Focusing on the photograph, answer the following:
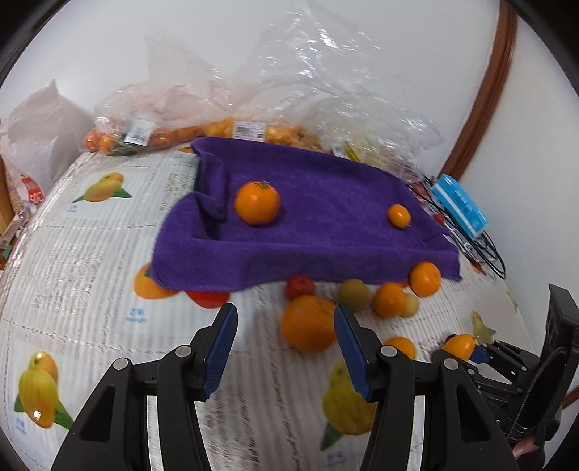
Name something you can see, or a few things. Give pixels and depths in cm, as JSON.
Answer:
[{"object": "big orange", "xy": [308, 322], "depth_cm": 13.8}, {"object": "purple towel", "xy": [326, 225], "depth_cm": 25.3}]

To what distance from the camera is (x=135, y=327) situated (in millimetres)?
125

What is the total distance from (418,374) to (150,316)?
0.16 metres

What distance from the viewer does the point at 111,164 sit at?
234 millimetres

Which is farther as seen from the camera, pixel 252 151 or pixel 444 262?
pixel 252 151

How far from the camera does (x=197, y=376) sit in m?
0.07

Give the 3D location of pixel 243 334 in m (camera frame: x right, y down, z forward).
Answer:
(-0.030, 0.059, 0.150)

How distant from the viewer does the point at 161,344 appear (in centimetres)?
12.5

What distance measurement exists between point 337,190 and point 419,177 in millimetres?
177

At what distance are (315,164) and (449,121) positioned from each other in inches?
21.54

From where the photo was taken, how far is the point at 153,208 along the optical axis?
20.3 centimetres

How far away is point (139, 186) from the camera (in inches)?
8.65

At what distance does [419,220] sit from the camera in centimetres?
30.1

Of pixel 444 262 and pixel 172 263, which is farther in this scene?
pixel 444 262

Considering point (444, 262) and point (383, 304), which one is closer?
point (383, 304)

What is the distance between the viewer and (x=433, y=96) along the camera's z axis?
39.8 centimetres

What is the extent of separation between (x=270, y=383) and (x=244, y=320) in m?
0.05

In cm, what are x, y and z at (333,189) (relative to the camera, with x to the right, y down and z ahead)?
(7.3, -9.4, 32.2)
